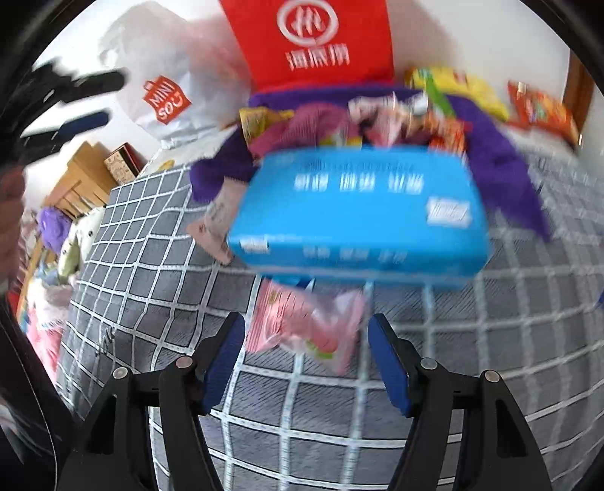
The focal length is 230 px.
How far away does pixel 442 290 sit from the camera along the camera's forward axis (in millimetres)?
143

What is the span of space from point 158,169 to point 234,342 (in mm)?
414

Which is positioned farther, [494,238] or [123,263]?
[123,263]

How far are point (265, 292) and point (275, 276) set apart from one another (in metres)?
0.015

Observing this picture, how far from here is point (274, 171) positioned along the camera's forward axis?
156 mm

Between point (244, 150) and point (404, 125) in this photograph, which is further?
point (244, 150)

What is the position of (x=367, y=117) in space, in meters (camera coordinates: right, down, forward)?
(0.074, -0.171, 0.243)

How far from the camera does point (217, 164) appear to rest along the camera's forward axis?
22.2 cm

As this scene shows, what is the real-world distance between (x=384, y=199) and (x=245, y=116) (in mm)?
209

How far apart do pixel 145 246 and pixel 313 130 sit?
23.5 cm

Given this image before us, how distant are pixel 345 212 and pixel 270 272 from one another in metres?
0.073

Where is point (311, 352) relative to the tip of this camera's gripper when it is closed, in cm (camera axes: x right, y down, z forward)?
(0.1, 2.0, 0.2)

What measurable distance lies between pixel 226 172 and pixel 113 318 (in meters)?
0.217

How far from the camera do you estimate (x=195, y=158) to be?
32.6 centimetres

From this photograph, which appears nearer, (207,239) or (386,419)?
(386,419)

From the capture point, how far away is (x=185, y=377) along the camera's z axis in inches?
2.52

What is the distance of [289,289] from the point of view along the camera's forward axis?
0.157 metres

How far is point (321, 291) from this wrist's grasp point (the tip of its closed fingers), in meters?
0.039

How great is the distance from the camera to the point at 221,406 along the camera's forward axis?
13.0cm

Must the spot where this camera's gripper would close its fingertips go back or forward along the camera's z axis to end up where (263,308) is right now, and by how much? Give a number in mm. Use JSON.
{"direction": "forward", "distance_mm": 27}

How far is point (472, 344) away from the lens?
4.71 inches

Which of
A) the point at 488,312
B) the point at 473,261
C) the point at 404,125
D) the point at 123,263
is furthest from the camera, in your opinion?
the point at 123,263

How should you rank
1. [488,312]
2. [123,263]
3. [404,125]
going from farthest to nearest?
[123,263], [404,125], [488,312]

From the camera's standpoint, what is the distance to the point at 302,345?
0.138 m

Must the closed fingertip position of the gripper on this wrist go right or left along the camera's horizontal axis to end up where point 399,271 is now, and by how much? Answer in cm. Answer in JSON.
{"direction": "right", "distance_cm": 5.4}

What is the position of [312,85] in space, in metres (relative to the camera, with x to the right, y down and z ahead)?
(0.008, -0.270, 0.297)

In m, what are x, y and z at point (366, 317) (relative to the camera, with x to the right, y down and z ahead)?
(0.040, 0.040, 0.149)
